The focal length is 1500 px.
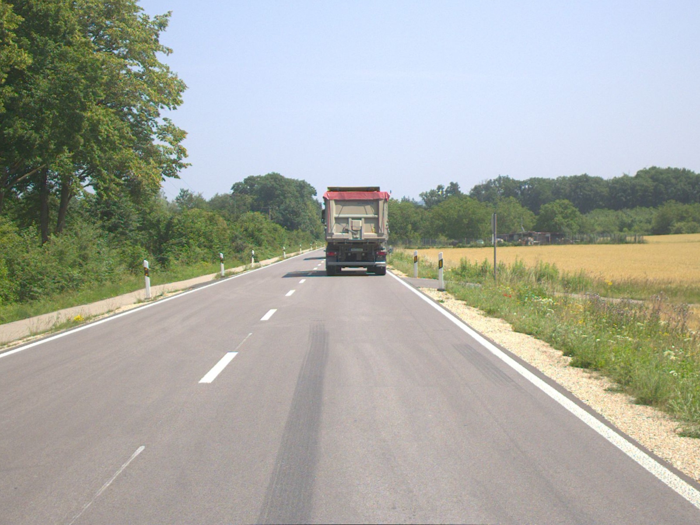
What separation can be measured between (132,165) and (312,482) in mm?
63904

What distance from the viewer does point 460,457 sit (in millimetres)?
10310

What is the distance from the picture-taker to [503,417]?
12.9 meters

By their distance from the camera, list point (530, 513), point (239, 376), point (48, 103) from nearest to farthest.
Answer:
point (530, 513) → point (239, 376) → point (48, 103)

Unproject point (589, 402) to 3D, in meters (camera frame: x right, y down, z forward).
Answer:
(2.27, 1.32, 14.18)

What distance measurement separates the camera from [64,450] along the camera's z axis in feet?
35.8

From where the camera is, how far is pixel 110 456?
10590 millimetres

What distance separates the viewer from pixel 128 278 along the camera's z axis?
56.5 m

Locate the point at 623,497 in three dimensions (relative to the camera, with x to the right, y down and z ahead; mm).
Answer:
(1622, 1385, 8896)

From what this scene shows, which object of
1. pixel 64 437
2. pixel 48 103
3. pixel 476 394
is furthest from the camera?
pixel 48 103

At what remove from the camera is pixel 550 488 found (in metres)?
9.22

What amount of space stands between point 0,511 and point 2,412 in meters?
5.49

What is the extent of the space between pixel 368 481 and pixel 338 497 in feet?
1.71

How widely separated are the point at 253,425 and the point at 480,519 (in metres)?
4.21

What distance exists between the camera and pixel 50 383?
53.8ft

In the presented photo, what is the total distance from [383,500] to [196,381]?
741 centimetres

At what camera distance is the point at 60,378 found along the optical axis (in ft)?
56.3

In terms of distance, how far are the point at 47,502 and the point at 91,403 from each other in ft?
17.7

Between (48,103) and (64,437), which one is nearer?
(64,437)

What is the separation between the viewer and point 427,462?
1035 centimetres

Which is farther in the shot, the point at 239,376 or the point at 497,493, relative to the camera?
the point at 239,376

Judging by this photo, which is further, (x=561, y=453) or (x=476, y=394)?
(x=476, y=394)

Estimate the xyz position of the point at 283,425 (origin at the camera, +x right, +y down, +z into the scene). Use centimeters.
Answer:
(-54, 130, 1206)
